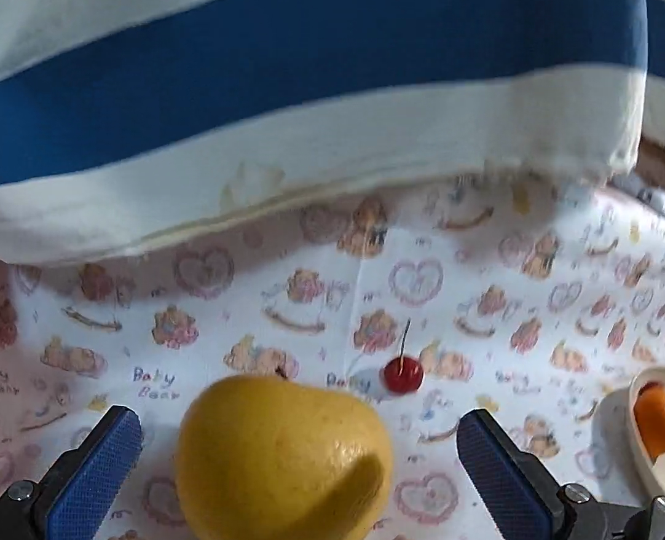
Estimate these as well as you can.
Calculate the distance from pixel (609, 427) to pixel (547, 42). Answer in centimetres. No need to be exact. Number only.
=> 26
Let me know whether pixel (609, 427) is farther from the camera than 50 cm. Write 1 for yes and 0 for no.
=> 0
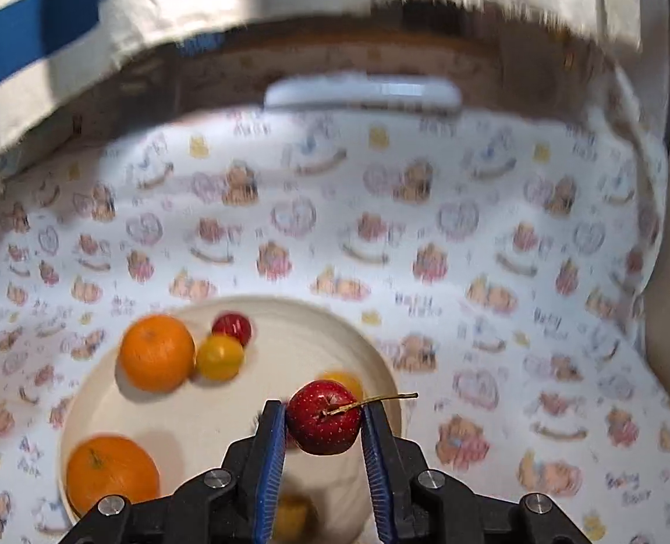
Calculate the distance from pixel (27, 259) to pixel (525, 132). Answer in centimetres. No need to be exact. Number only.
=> 50
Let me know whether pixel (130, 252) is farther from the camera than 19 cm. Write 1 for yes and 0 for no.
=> 1
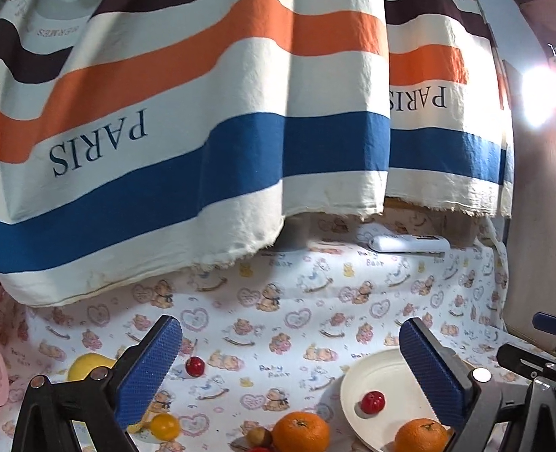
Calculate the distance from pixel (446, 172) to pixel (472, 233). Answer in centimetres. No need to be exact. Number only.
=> 19
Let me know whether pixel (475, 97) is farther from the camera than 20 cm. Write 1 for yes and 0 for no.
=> 1
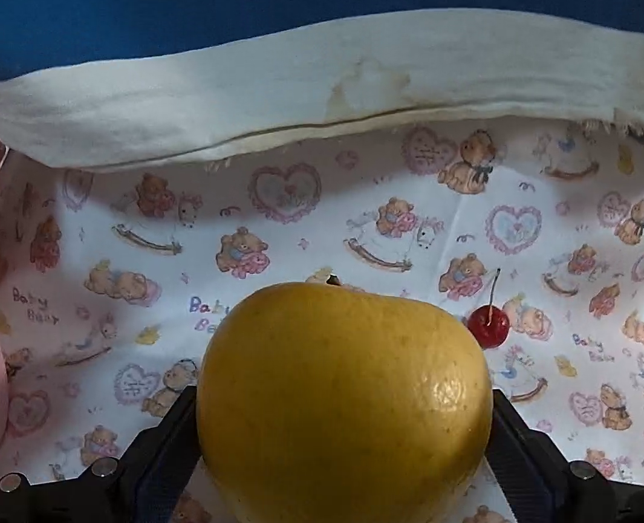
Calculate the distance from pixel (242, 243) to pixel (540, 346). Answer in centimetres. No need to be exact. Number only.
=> 20
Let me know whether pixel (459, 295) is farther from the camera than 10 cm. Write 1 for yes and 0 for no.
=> 1
